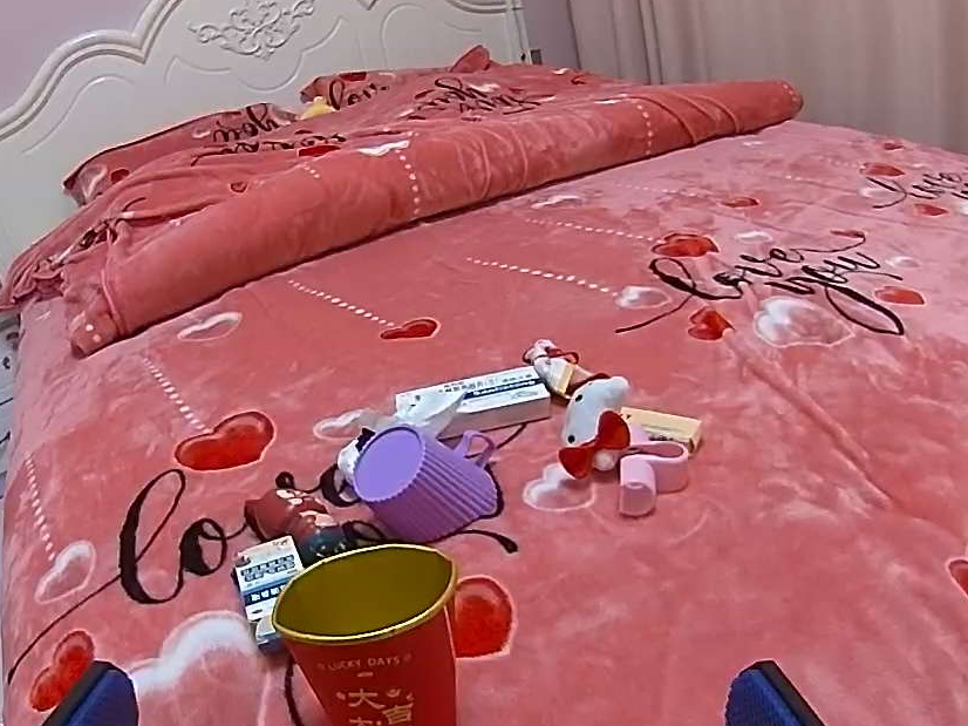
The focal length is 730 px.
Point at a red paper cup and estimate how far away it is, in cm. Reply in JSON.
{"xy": [376, 659], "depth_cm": 25.7}
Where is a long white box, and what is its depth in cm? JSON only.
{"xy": [485, 398], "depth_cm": 52.8}
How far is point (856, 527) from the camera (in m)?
0.361
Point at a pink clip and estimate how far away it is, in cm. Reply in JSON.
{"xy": [649, 477], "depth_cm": 40.4}
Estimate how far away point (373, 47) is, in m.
2.028
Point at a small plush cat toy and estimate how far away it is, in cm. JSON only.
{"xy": [597, 425], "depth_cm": 43.8}
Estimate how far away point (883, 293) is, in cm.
60.9
